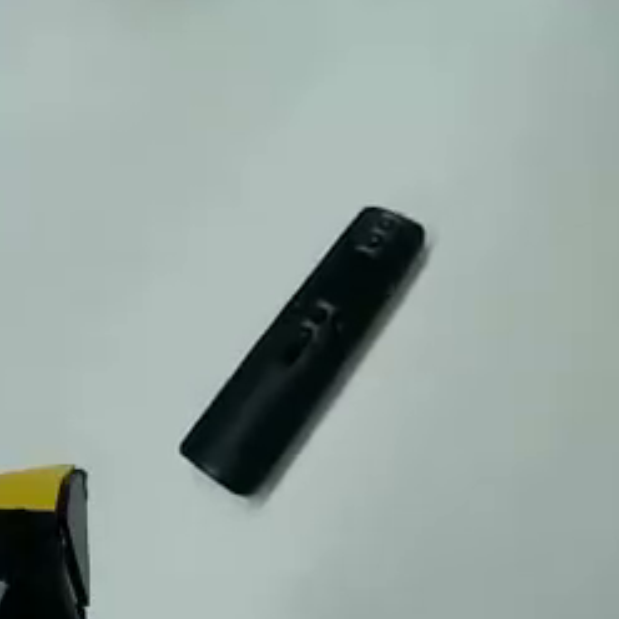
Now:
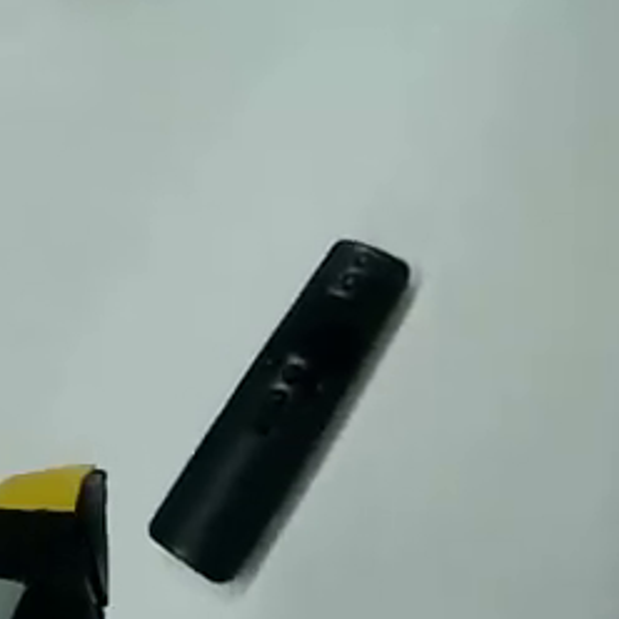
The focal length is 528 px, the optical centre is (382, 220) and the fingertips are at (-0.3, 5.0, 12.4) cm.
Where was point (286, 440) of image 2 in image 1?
[307, 374]
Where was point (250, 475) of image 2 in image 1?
[275, 402]
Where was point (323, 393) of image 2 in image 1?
[343, 332]
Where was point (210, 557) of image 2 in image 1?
[236, 473]
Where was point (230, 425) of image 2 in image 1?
[261, 356]
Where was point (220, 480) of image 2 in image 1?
[248, 405]
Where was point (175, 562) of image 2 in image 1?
[203, 477]
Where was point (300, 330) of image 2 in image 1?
[328, 280]
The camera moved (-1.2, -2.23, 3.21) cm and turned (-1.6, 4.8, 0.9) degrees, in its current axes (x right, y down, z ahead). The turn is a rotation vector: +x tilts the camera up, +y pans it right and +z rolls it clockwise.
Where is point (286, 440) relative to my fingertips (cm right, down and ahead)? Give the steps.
In image 1: (307, 374)
Lens distortion: too large to triangulate
Depth ≈ 17.6 cm
Right of the camera ≈ -3.5 cm
Down from the camera ≈ 7.9 cm
From the fingertips = (right, down, depth) − fingertips = (-3.5, 7.9, 17.6) − (-0.3, 5.0, 12.4) = (-3.2, 2.9, 5.2) cm
If I closed now, would that point be between the fingertips? no
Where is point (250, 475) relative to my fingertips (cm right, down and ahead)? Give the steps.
In image 1: (275, 402)
Lens distortion: too large to triangulate
Depth ≈ 16.6 cm
Right of the camera ≈ -4.6 cm
Down from the camera ≈ 8.9 cm
From the fingertips = (right, down, depth) − fingertips = (-4.6, 8.9, 16.6) − (-0.3, 5.0, 12.4) = (-4.3, 3.9, 4.2) cm
If I closed now, would that point be between the fingertips? no
